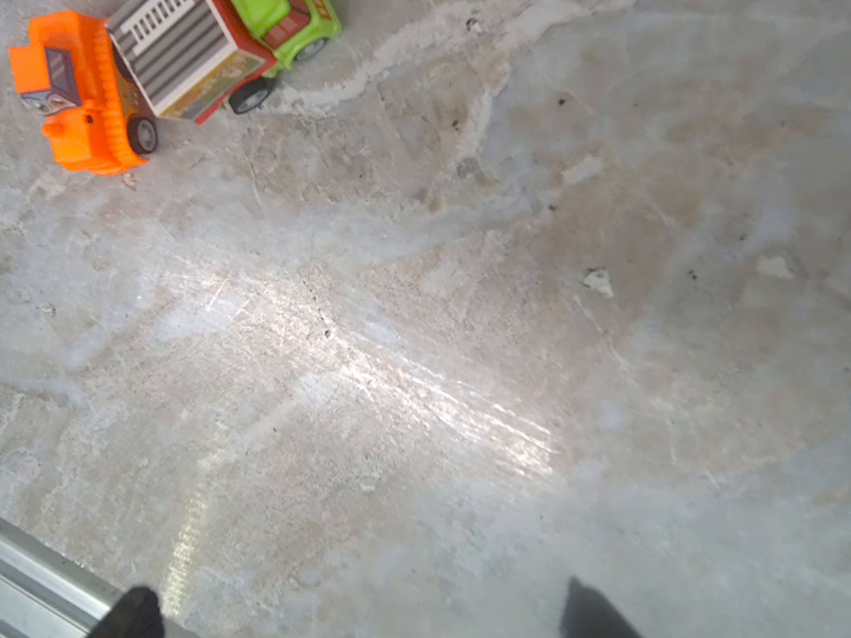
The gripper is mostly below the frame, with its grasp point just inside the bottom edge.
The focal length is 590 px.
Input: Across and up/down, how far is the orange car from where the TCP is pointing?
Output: Left 7.7 cm / up 4.7 cm
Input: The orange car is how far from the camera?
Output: ~17.9 cm
